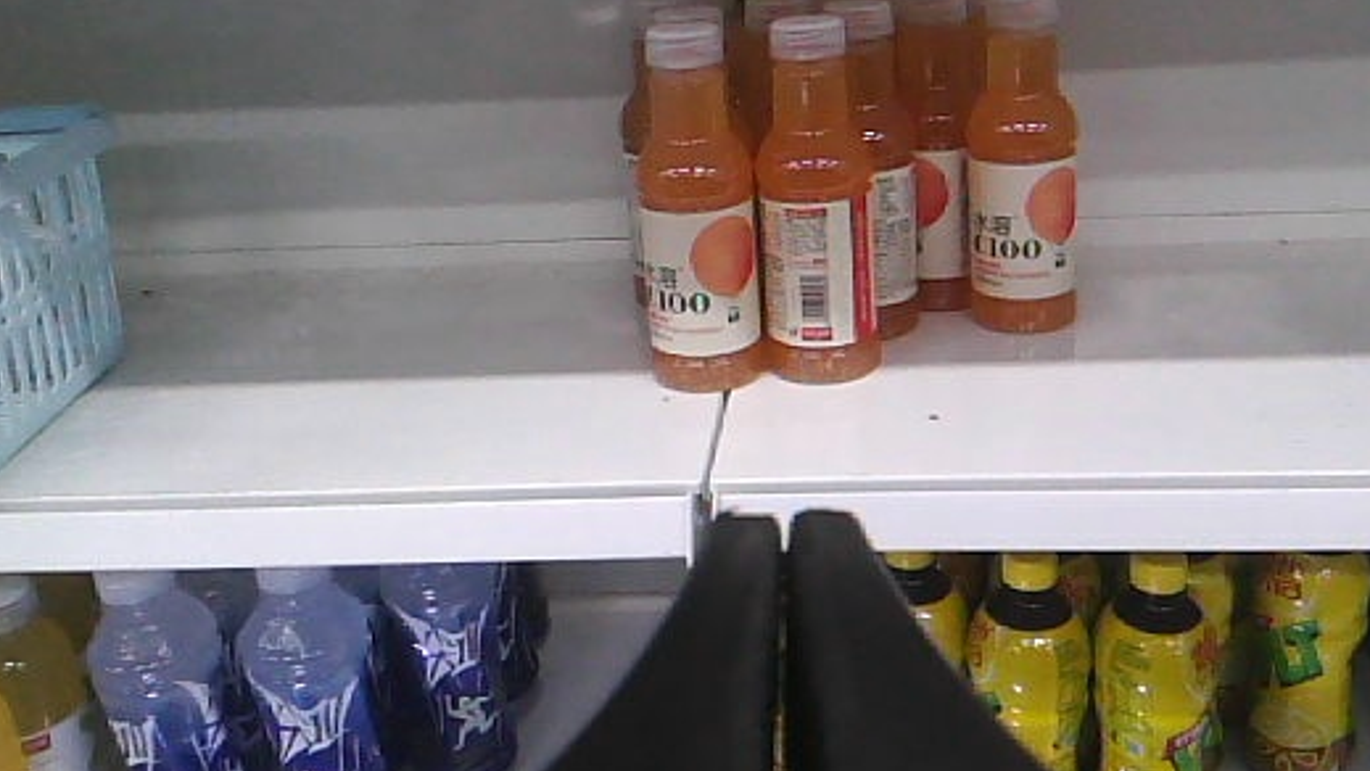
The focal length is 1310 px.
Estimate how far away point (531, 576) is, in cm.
97.1
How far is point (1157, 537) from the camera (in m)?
0.601
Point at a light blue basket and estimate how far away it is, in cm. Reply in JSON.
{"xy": [27, 294], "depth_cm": 68.7}
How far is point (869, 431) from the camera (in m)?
0.664
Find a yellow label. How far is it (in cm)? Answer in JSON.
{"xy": [1154, 677], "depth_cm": 70.1}
